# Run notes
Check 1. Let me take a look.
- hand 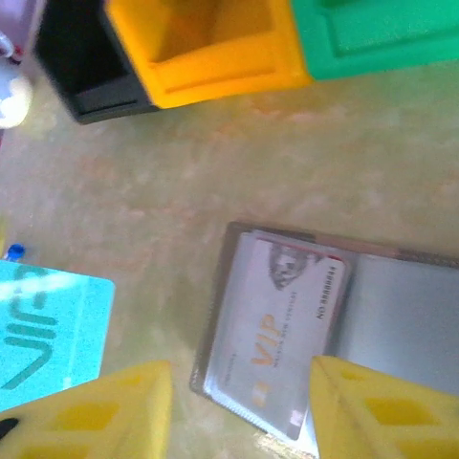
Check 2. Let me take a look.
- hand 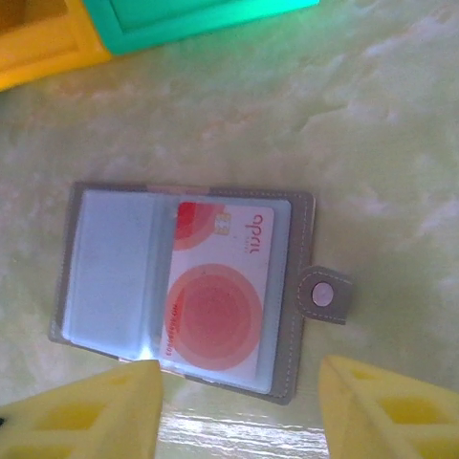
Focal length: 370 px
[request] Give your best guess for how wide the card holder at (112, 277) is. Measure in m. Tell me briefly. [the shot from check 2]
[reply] roughly 0.102 m
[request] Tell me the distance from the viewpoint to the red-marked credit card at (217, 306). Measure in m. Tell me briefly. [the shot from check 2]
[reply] Looks like 0.190 m.
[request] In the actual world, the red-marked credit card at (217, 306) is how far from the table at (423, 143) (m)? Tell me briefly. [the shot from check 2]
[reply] Straight line: 0.126 m.
